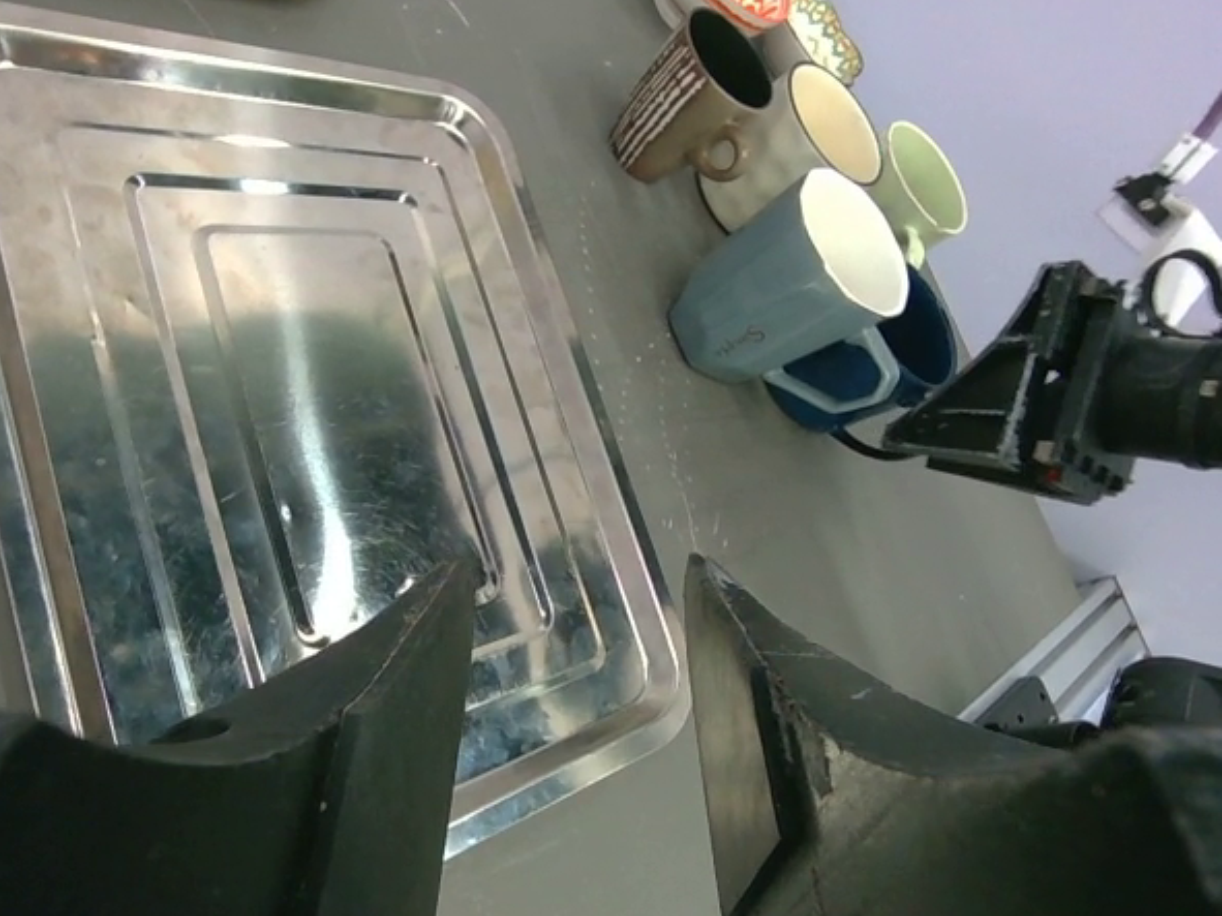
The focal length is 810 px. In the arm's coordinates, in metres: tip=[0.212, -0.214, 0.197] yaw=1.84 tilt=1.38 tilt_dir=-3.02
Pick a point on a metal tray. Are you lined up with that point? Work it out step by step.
Metal tray: at (273, 364)
Where the gripper would land if it went straight down: (285, 716)
Offset right in the picture ≈ -0.027 m
Offset up in the picture ≈ 0.135 m
Picture right, in the arm's axes = (cos(yaw), sin(yaw)) = (cos(1.84), sin(1.84)) = (-0.266, 0.964)
Picture up, in the arm's axes = (-sin(yaw), cos(yaw)) = (-0.964, -0.266)
Move = offset right · picture right + offset up · picture up = -0.027 · (-0.266, 0.964) + 0.135 · (-0.964, -0.266) = (-0.123, -0.062) m
New position = tip + move = (0.212, -0.214) + (-0.123, -0.062) = (0.089, -0.276) m
Distance to move = √((-0.123)² + (-0.062)²) = 0.138 m
Lined up (within 0.02 m)? 0.138 ≥ 0.02, so no
